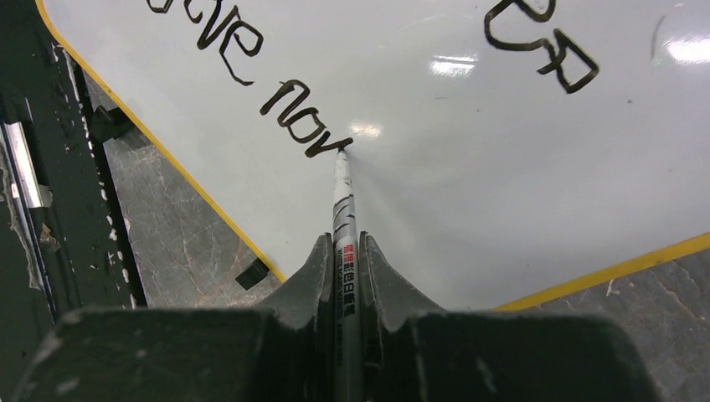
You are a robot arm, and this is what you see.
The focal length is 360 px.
* **pixel (546,322) camera range:** 3.3 cm
* **camera range to pixel (663,44):** 11.9 cm
* **depth at pixel (109,272):** 28.6 cm
* **pixel (72,270) z distance from camera:** 28.4 cm
